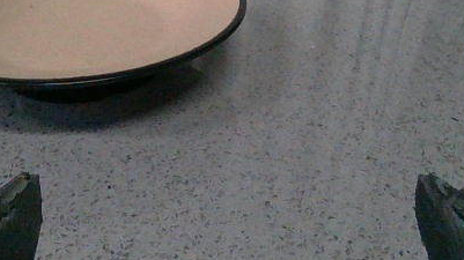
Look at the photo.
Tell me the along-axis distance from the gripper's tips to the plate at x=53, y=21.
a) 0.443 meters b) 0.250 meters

b)

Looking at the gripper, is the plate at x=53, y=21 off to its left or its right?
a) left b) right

a)

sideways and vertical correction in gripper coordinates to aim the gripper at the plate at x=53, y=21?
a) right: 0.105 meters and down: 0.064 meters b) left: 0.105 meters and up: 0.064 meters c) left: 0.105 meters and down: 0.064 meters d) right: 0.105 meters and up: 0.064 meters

c)

